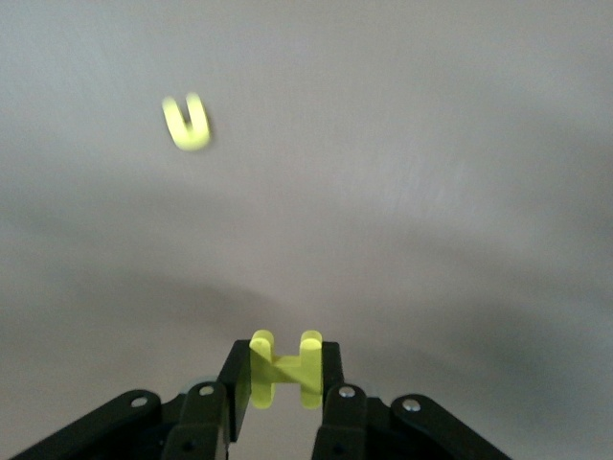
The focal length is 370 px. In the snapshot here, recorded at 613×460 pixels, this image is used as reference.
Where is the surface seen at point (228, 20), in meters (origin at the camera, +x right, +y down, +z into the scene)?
(-0.051, -0.133, 0.230)

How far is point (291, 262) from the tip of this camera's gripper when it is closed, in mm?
95

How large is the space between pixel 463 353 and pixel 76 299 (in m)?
0.27

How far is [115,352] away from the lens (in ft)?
0.81

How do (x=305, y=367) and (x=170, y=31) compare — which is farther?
(x=170, y=31)

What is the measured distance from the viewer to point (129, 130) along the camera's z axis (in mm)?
233

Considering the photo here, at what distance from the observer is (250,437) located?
26.0 cm

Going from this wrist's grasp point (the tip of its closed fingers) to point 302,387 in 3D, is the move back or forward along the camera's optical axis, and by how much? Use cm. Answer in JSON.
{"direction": "back", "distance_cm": 1.8}

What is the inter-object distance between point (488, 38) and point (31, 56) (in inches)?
11.32

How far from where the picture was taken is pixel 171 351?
0.819 ft

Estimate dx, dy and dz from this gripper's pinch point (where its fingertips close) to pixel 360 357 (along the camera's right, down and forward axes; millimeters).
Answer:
(46, 24, 94)

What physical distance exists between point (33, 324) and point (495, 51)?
353mm

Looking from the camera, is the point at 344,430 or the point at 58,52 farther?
the point at 58,52

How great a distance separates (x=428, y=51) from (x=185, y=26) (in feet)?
0.51

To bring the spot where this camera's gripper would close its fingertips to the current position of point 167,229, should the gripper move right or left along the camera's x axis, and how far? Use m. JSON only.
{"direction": "left", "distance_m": 0.082}

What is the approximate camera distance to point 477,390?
267mm

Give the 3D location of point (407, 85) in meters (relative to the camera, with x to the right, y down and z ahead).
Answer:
(0.064, -0.097, 0.241)

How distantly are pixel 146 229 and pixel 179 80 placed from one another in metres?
0.10

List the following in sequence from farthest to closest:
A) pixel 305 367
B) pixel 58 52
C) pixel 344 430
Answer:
pixel 58 52 > pixel 305 367 > pixel 344 430

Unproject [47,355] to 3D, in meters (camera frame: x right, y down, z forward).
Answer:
(-0.174, 0.080, 0.244)

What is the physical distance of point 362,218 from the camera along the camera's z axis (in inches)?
9.78

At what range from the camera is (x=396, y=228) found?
251 mm

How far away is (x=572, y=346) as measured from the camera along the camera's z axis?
10.55 inches

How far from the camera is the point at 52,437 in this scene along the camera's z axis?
0.310ft

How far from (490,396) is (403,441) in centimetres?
20.4

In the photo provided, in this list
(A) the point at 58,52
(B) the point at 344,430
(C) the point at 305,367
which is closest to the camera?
(B) the point at 344,430

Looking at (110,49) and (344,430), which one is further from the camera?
(110,49)
